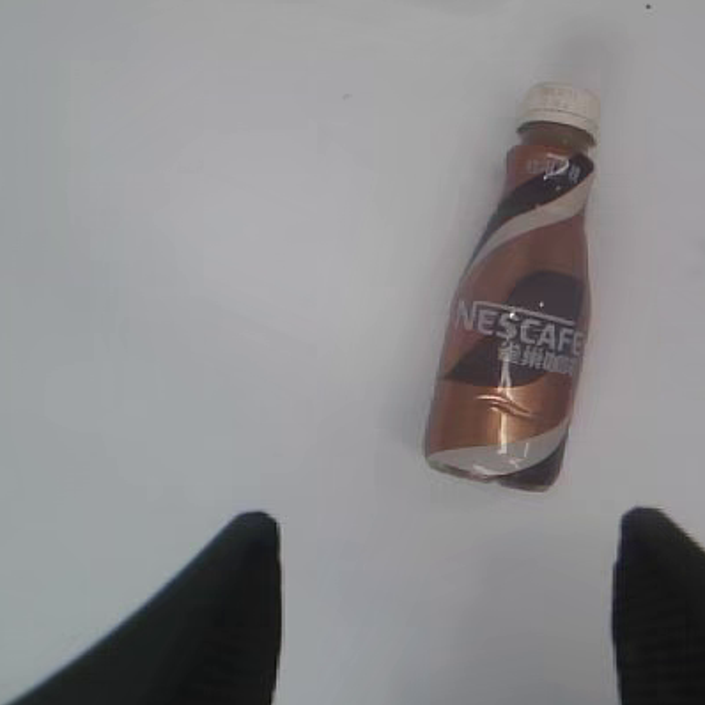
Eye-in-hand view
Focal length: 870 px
What is the depth value of the coffee bottle at pixel column 518, row 310?
A: 0.34 m B: 1.44 m C: 0.70 m
A

the coffee bottle at pixel column 518, row 310, width
A: 0.11 m B: 0.05 m
B

wondering how long the coffee bottle at pixel column 518, row 310 is
A: 0.34 m B: 0.16 m C: 1.43 m D: 0.69 m
B

